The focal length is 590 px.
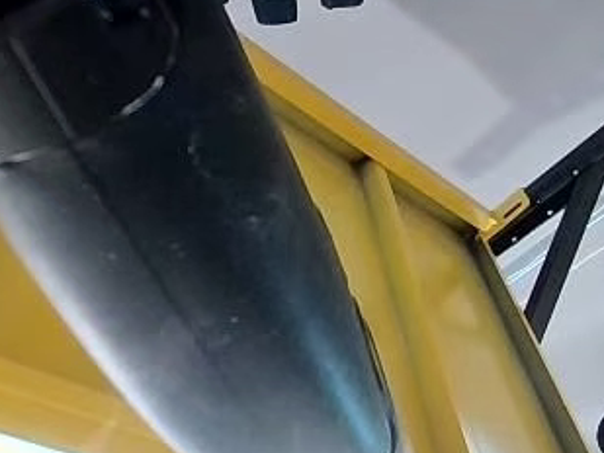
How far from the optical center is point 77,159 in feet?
0.168

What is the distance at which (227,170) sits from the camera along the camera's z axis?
0.058 metres

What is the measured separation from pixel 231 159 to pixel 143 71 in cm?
1.2

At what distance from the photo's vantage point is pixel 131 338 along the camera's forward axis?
63mm

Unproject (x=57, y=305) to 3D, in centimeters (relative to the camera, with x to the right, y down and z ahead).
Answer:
(-2.6, 0.8, 6.4)

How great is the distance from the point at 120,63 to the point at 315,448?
52 mm

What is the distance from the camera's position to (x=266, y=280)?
6.3 cm

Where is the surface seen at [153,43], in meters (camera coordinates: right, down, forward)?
(-0.013, -0.016, 0.050)

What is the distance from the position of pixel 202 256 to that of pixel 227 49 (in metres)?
0.021

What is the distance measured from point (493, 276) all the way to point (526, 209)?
0.397 feet

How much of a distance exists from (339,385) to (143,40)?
46 millimetres

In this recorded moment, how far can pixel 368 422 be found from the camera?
0.263 ft

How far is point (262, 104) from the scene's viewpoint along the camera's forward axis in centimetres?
6.2

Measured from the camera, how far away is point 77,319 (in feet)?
0.207

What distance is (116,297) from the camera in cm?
6.0

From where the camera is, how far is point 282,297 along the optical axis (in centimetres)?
6.5

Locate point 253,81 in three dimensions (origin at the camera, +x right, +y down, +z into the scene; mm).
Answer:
(-5, -15, 61)
